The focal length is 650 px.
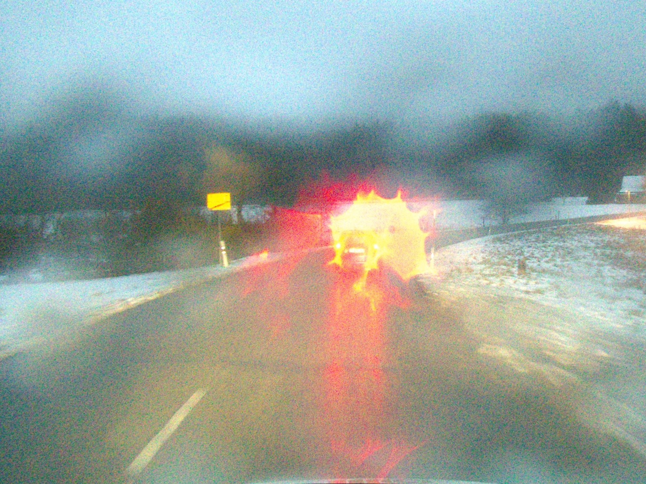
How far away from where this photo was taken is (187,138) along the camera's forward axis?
80.7 ft

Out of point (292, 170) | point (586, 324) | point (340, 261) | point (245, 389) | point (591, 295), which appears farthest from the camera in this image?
point (292, 170)

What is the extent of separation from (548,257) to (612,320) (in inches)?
945

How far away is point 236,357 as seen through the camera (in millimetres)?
8236

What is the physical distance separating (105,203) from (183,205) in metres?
13.3

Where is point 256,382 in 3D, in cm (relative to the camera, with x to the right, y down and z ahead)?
(-70, 142, 695)

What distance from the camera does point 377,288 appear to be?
17446 mm

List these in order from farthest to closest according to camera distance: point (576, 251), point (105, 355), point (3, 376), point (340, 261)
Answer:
point (576, 251) → point (340, 261) → point (105, 355) → point (3, 376)

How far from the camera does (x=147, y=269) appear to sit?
36610 millimetres

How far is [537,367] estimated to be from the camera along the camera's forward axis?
796 cm

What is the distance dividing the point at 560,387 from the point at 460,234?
1696cm

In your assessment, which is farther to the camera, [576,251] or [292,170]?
[292,170]

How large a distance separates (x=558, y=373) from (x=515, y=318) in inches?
178

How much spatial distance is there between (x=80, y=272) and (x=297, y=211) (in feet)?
56.0

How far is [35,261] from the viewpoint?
33983mm

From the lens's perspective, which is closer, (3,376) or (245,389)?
(245,389)

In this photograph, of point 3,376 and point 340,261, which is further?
point 340,261

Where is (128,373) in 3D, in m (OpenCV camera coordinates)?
(-2.12, 1.37, 7.22)

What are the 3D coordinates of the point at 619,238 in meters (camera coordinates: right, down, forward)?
(23.46, -0.23, 50.72)

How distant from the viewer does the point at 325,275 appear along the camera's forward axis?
2164cm

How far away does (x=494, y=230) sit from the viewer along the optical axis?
7010 cm

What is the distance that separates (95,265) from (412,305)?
25.2 m

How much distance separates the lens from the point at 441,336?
33.3 feet
